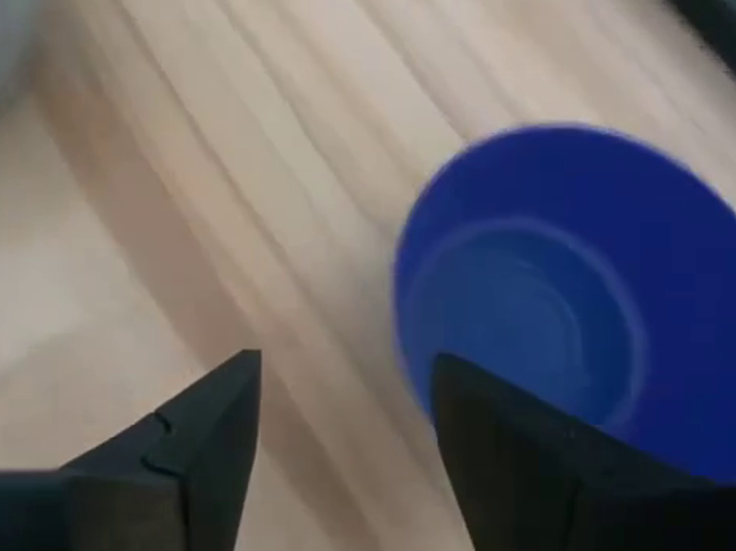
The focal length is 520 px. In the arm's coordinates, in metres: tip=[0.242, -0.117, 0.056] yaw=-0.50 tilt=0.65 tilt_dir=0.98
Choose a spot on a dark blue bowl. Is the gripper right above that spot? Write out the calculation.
Dark blue bowl: at (586, 280)
Going straight down, the gripper lands at: (322, 394)
Gap right in the image ≈ 0.100 m
Gap up in the image ≈ 0.042 m
Image right, in the arm's axes = (cos(yaw), sin(yaw)) = (cos(-0.50), sin(-0.50)) = (0.878, -0.479)
Image up, in the arm's axes = (-sin(yaw), cos(yaw)) = (0.479, 0.878)
Move = gap right × image right + gap up × image up = 0.100 × (0.878, -0.479) + 0.042 × (0.479, 0.878) = (0.108, -0.011) m
New position = tip + move = (0.242, -0.117) + (0.108, -0.011) = (0.350, -0.128) m
Distance to move = √(0.108² + (-0.011)²) = 0.109 m
Lined up (within 0.02 m)? 0.109 ≥ 0.02, so no
